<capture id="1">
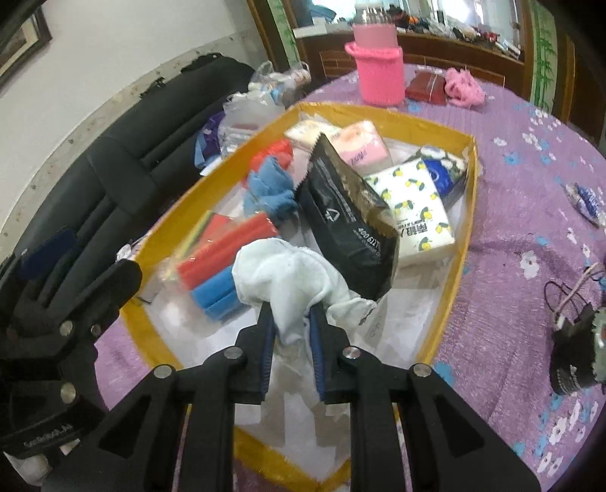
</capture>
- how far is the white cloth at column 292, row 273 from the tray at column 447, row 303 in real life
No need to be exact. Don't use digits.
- Three inches.
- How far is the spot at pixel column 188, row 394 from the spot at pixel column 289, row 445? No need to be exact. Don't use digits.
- Three inches.
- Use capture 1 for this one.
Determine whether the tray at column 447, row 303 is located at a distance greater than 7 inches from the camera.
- No.
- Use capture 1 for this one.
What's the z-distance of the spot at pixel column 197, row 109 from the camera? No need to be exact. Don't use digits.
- Thirty-five inches.
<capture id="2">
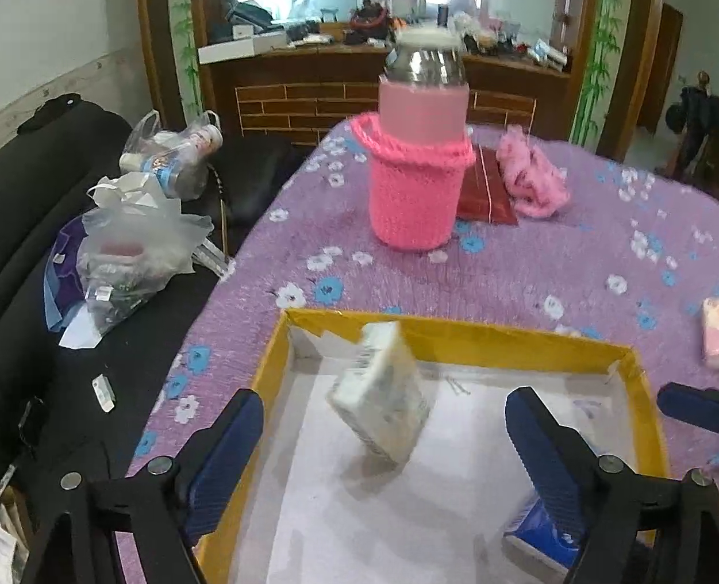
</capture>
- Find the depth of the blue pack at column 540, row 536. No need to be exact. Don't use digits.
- Five inches.
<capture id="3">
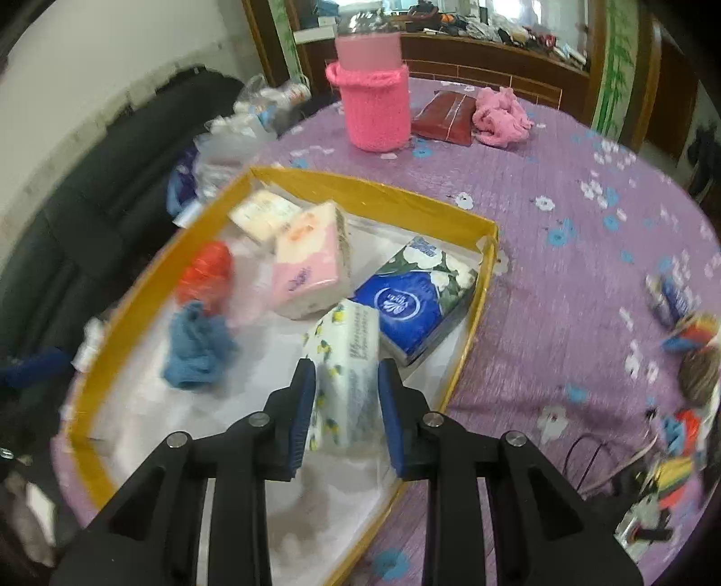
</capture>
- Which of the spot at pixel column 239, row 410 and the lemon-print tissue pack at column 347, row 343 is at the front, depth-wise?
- The lemon-print tissue pack at column 347, row 343.
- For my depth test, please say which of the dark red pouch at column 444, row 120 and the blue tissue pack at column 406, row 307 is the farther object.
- The dark red pouch.
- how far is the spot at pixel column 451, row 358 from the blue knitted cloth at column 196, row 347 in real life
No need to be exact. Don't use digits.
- Six inches.
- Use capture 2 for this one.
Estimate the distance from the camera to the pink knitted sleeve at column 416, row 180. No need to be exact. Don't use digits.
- Ten inches.
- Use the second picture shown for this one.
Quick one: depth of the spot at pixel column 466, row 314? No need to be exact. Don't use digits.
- Ten inches.
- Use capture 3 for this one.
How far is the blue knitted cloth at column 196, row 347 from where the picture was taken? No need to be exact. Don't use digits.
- Six inches.
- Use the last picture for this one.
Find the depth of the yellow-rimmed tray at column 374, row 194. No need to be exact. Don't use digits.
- Eight inches.
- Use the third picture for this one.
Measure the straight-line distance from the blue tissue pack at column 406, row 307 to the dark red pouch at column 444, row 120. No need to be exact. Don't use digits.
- Eleven inches.
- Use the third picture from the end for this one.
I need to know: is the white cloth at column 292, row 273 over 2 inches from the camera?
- Yes.
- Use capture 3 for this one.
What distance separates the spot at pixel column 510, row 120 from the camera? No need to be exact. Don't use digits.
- Ten inches.
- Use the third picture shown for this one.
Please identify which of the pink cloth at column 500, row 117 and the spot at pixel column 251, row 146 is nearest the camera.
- The pink cloth at column 500, row 117.
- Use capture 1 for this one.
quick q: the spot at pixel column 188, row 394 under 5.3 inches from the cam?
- Yes.
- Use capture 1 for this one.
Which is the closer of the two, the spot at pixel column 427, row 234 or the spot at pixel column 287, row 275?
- The spot at pixel column 287, row 275.
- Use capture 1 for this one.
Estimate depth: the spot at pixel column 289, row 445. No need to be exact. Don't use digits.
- Four inches.
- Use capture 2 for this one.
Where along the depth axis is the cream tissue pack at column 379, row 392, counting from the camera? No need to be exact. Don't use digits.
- Six inches.
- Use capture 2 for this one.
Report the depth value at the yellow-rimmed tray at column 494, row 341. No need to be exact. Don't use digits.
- Eight inches.
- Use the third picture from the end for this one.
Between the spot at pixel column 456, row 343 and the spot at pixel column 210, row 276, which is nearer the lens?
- The spot at pixel column 456, row 343.
